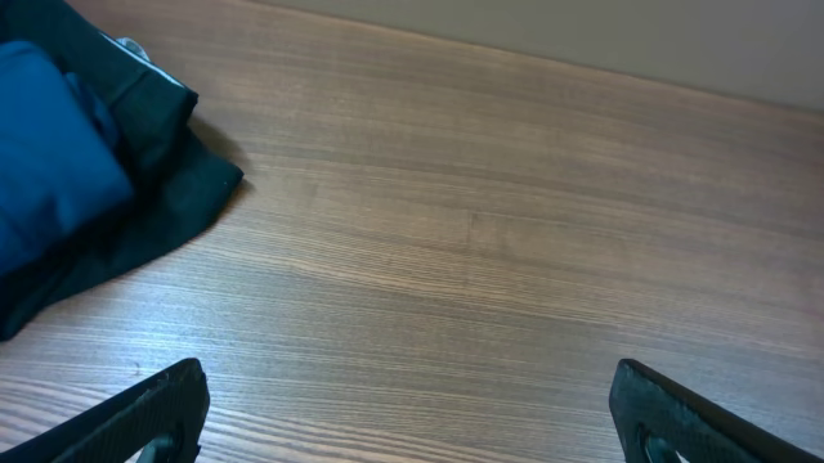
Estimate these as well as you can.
Operator: Side offset from my fingertips to the cloth seen at (x=184, y=180)?
Robot: Left 21.0 centimeters.
Operator: Approach-axis distance from fingertips to the cloth seen at (x=184, y=180), please.
Robot: 29.2 centimeters.
